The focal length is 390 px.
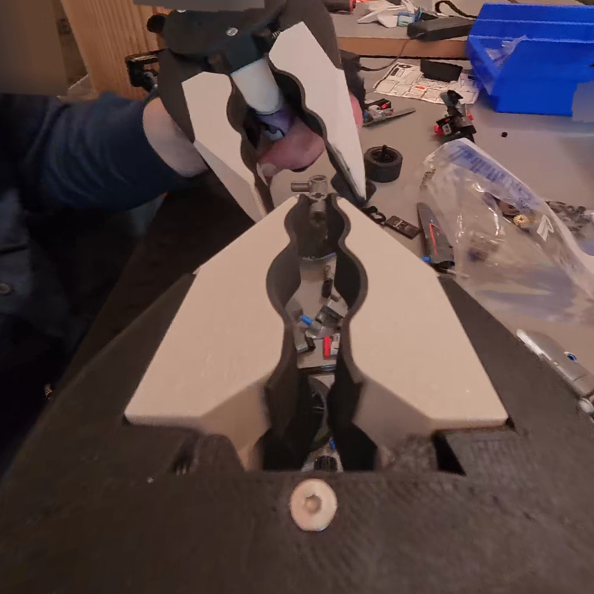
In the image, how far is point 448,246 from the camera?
334mm

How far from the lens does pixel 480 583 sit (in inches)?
1.88

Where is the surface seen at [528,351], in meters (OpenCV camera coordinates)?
(0.046, 0.010, 0.076)

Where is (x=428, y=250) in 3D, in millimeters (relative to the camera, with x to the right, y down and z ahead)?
(116, -44, 328)

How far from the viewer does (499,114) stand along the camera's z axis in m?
0.513

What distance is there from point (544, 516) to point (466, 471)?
0.010m

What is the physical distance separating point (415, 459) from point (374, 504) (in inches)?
0.43

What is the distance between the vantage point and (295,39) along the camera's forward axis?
17.7cm

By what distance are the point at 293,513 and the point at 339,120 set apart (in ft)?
0.501

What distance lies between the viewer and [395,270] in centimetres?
9.5

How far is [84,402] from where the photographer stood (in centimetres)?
7.1

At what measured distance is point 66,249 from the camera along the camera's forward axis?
451mm

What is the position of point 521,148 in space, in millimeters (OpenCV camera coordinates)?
(287, -192, 451)

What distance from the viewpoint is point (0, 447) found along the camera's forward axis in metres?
0.350

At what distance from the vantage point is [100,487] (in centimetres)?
6.1
